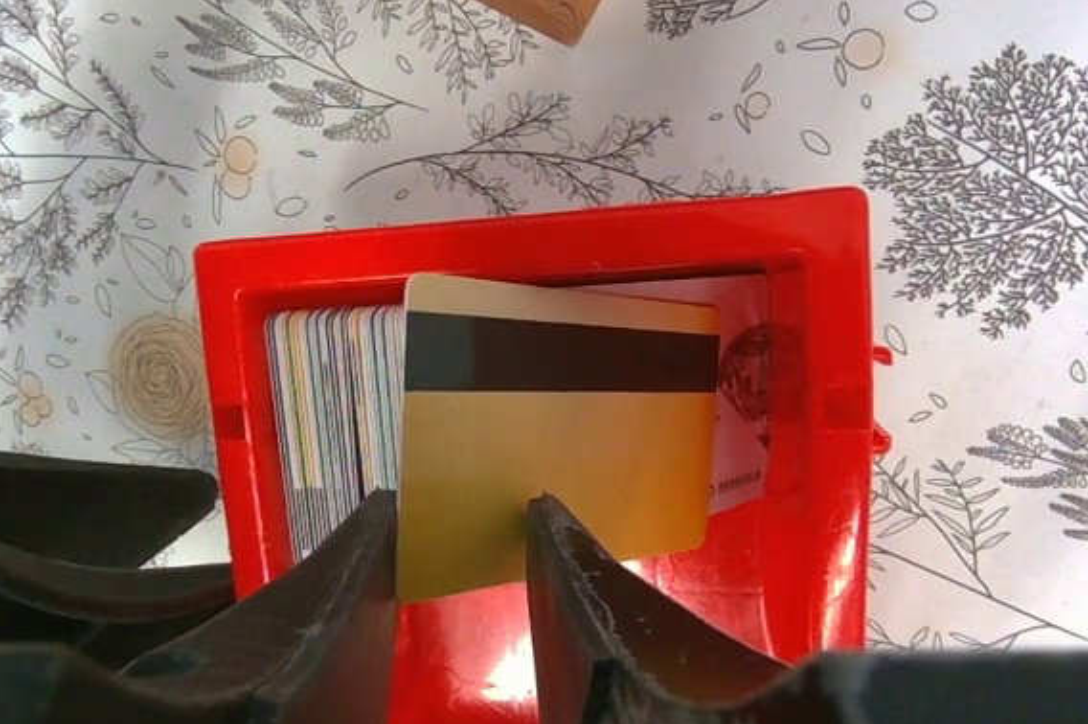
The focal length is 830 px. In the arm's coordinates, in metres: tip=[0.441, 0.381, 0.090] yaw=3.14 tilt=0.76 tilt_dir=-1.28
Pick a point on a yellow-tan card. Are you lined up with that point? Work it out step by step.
Yellow-tan card: at (558, 378)
Spot straight below the gripper: (463, 507)
Error right in the image ~ 0.017 m
Error up in the image ~ 0.024 m
Image right, in the arm's axes = (cos(yaw), sin(yaw)) = (cos(3.14), sin(3.14)) = (-1.000, 0.002)
Image up, in the arm's axes = (-sin(yaw), cos(yaw)) = (-0.002, -1.000)
Move = error right * image right + error up * image up = 0.017 * (-1.000, 0.002) + 0.024 * (-0.002, -1.000) = (-0.017, -0.024) m
Goal = tip + move = (0.441, 0.381) + (-0.017, -0.024) = (0.424, 0.357) m
Distance to move = sqrt((-0.017)**2 + (-0.024)**2) = 0.029 m
Lined up (within 0.02 m)? 0.029 >= 0.02, so no
